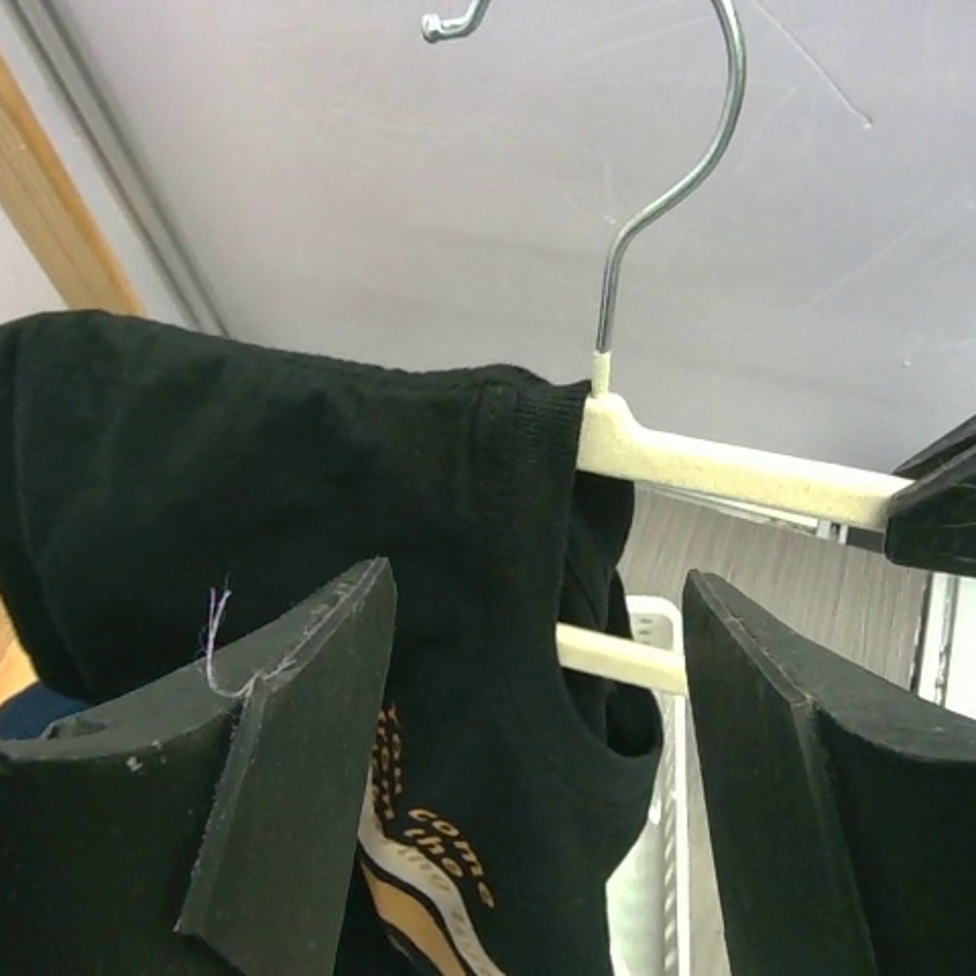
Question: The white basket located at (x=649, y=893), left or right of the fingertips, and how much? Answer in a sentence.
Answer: Laterally, the white basket lies away from the gripper tips by 6.4cm right.

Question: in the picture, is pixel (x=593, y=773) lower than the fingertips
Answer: Yes.

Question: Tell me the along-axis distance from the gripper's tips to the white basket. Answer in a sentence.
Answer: Counting only the direction the gripper points, the white basket is ahead of the jaw tips by 3.5cm.

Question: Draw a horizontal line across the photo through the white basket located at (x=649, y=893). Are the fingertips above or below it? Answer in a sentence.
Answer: The fingertips appear above the white basket located at (x=649, y=893) in the photo.

